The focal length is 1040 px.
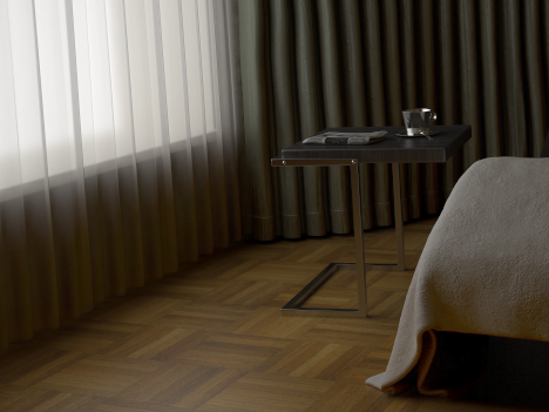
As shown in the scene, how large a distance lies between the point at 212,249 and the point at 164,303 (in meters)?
0.50

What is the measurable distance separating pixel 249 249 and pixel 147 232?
2.02 ft

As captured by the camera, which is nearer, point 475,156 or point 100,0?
point 100,0

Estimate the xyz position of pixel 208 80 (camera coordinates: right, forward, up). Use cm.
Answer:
(-25, 397, 48)

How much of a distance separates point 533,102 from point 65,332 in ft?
7.40

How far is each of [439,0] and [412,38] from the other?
0.23 meters

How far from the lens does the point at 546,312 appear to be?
7.74ft

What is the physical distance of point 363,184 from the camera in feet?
14.0

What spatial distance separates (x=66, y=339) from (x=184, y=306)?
41 cm

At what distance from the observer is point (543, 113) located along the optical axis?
14.6ft

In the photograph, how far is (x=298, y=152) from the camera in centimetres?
322

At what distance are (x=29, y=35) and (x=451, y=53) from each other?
1.98 m

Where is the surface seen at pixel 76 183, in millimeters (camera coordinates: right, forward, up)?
(-615, 3314, 74)

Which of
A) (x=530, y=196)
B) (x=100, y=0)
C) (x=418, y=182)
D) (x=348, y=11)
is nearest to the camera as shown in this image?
(x=530, y=196)

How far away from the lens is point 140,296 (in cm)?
366

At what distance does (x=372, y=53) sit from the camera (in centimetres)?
421

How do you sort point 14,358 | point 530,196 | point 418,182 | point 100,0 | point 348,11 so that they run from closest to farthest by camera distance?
point 530,196 → point 14,358 → point 100,0 → point 348,11 → point 418,182

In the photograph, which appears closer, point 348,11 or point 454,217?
point 454,217

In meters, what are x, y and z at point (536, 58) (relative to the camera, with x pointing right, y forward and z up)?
(1.14, 4.42, 0.64)

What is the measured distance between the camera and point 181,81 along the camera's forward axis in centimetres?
378

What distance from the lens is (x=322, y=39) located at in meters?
4.14

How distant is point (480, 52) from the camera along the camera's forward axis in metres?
4.44

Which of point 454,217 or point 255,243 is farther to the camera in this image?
point 255,243
